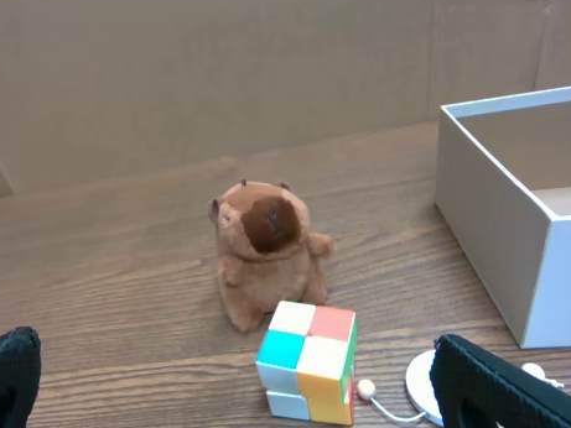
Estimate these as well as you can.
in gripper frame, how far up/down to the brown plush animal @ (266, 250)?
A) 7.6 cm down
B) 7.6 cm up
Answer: A
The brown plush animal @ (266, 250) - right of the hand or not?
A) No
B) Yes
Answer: B
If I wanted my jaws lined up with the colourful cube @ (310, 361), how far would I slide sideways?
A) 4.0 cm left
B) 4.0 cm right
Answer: B
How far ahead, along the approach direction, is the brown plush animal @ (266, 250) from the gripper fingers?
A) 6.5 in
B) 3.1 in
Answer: A
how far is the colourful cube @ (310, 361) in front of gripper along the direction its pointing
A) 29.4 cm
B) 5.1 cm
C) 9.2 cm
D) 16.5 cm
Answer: C
